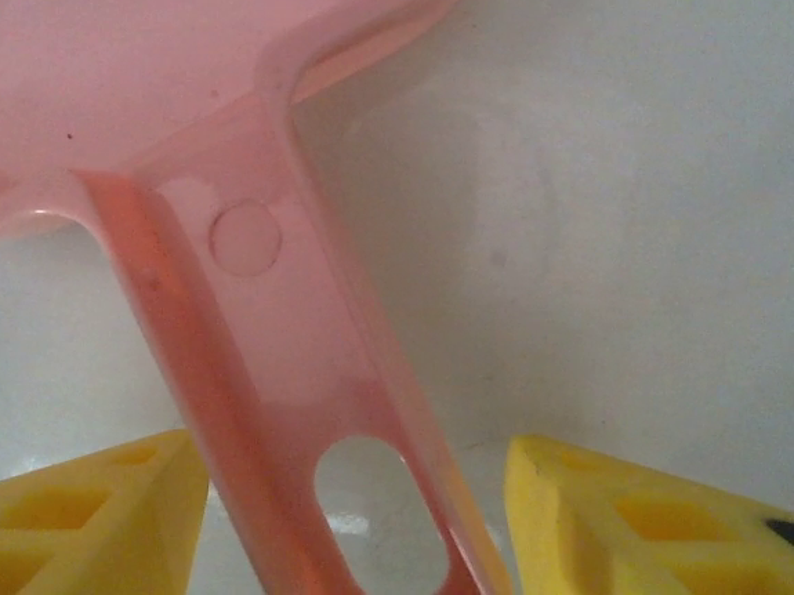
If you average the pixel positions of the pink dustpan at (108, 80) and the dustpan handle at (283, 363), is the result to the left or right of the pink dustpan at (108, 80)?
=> right
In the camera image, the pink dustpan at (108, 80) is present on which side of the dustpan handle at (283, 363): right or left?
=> left
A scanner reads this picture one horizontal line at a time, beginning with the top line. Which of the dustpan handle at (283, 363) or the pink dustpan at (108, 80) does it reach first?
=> the pink dustpan
